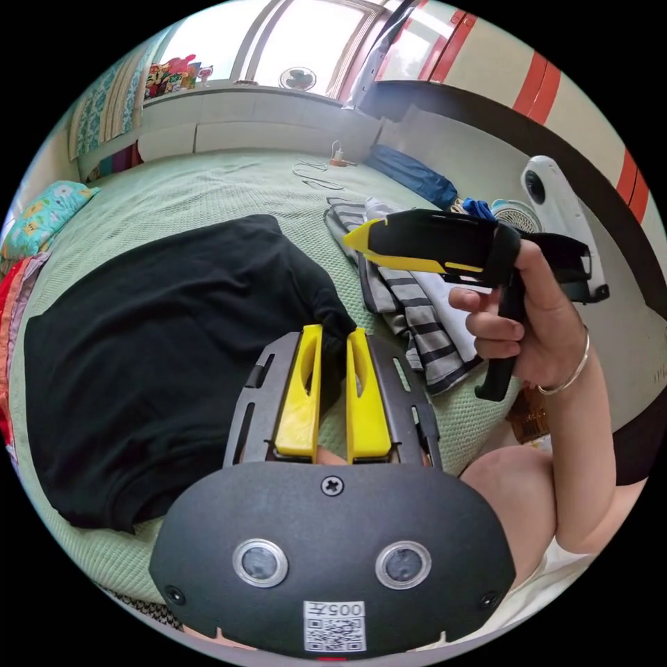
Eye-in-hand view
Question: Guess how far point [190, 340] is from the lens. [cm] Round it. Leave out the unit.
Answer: 18

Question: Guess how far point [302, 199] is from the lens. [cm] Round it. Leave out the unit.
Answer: 43

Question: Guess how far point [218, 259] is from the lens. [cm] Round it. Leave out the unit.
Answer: 24

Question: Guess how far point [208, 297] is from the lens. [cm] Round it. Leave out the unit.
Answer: 21

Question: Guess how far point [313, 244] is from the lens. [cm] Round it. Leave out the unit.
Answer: 33

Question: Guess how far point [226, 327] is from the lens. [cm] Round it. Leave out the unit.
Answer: 20

